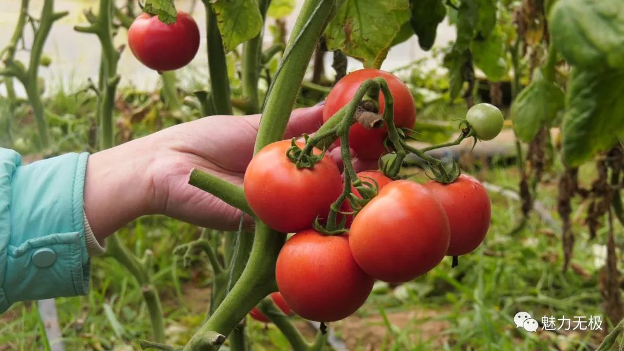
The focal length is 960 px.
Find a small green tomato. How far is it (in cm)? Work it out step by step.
Position in the image: (485, 120)
Edges: (473, 106), (497, 134)
Apparent size = sqrt((497 - 473)^2 + (134 - 106)^2) = 37 px
Actual size ≈ 2.6 cm
Depth = focal length * actual size / apparent size = 960 * 2.6 / 37 = 67.5 cm
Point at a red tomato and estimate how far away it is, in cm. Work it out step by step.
Position in the image: (400, 232)
Edges: (365, 271), (434, 195)
Apparent size = sqrt((434 - 365)^2 + (271 - 195)^2) = 103 px
Actual size ≈ 6.5 cm
Depth = focal length * actual size / apparent size = 960 * 6.5 / 103 = 60.6 cm
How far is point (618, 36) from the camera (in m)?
0.474
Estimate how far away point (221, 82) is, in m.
0.929
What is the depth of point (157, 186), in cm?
94.2
